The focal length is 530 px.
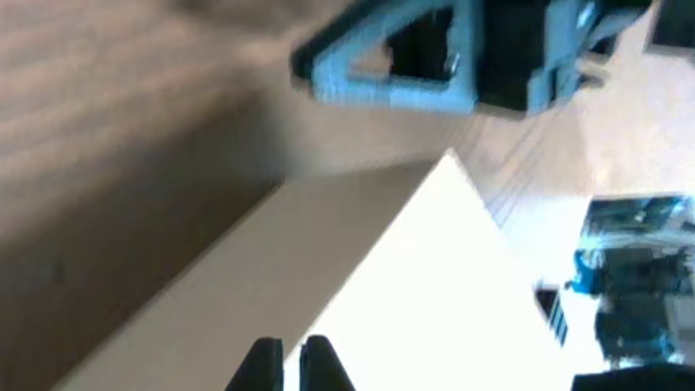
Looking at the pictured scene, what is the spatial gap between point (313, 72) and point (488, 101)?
0.081m

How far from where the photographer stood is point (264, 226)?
0.813 feet

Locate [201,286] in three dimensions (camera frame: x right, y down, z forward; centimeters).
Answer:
(-6.2, 3.8, 21.6)

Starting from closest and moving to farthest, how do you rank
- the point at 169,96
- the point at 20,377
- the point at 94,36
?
the point at 20,377
the point at 94,36
the point at 169,96

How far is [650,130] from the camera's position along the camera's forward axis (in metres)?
0.836

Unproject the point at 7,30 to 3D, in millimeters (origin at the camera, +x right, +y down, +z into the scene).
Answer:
(-127, -61, 180)

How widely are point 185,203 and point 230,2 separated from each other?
11.4 centimetres

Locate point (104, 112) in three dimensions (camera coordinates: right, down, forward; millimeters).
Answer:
(-103, -35, 211)

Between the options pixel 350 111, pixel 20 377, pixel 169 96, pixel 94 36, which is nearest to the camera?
pixel 20 377

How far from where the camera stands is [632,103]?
820 millimetres

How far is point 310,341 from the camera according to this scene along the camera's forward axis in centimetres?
9.2

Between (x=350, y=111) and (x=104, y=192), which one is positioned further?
(x=350, y=111)

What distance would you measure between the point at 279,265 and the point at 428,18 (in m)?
0.121

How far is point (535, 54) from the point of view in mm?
219

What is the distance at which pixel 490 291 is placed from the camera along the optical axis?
236 mm

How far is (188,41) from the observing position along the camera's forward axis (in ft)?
0.822

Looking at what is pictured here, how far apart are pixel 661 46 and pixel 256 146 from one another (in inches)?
7.99

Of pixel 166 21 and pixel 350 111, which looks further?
pixel 350 111

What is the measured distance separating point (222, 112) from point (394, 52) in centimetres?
9.1

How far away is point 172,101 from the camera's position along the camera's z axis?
0.240 m

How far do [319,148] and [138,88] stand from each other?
0.130 meters

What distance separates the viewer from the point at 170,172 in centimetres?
23.7

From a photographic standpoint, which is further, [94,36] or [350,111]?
[350,111]
